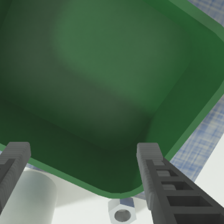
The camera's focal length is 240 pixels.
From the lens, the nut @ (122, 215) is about 0.370 meters away.
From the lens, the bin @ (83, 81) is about 0.294 meters away.
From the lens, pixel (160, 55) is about 0.287 meters away.
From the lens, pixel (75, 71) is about 0.289 meters away.
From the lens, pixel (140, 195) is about 0.367 meters away.
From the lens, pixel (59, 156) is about 0.260 meters away.
